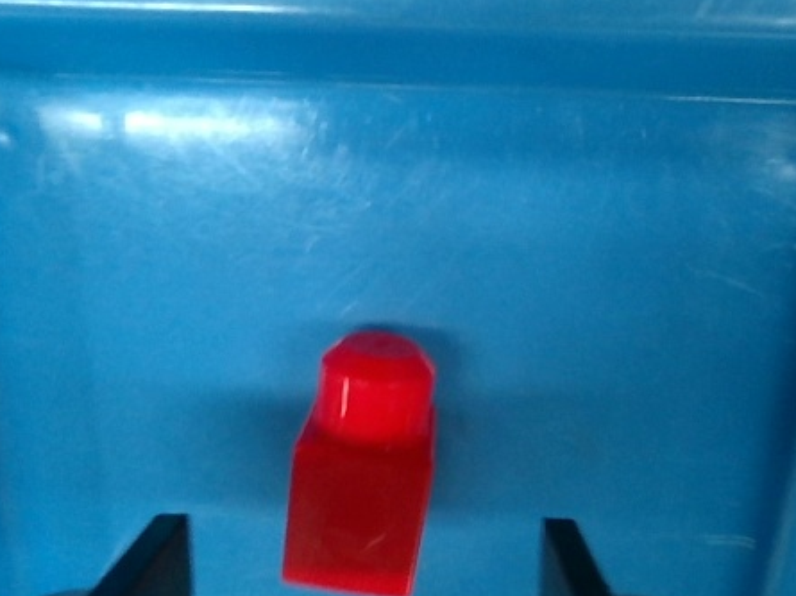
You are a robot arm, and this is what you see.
will need to grip the red block, how wide is it
Tell me briefly.
Just about 31mm.
How much distance separates the camera from the red block? Tell me briefly.
The red block sits about 153mm away.
How long do you think the red block is? Tell me briefly.
It measures roughly 61mm.
